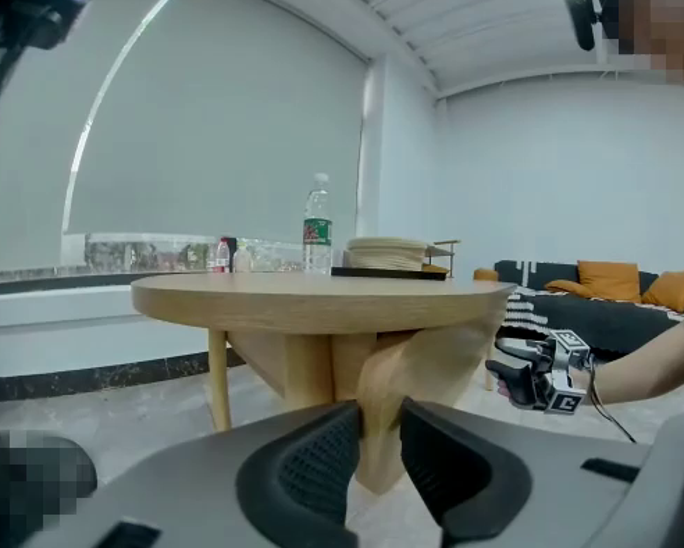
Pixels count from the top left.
Query: Work out how far point (x=492, y=226) is from the camera's viewpoint. (in m) No need to be exact.
Result: about 1.9 m
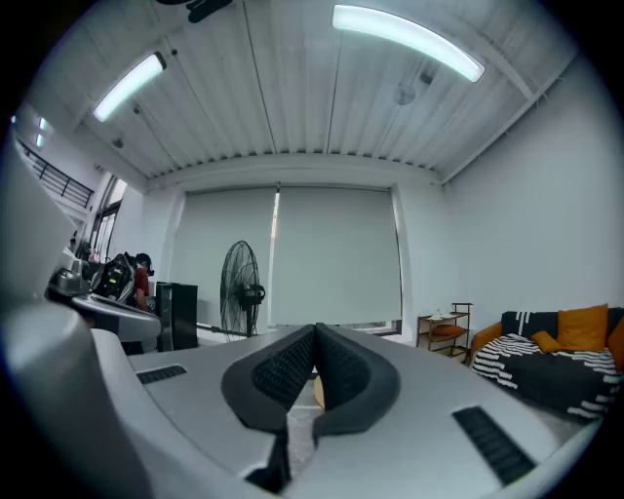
Query: Work out how far point (x=301, y=224) is from the camera's viewpoint. (in m) No need to be exact.
Result: about 2.1 m
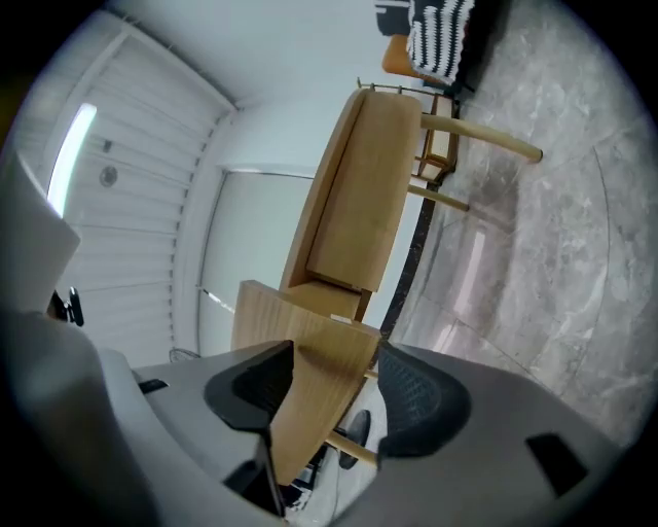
Query: Work out how far point (x=215, y=145) is from the camera's viewpoint. (in m) No need to be exact.
Result: about 1.6 m
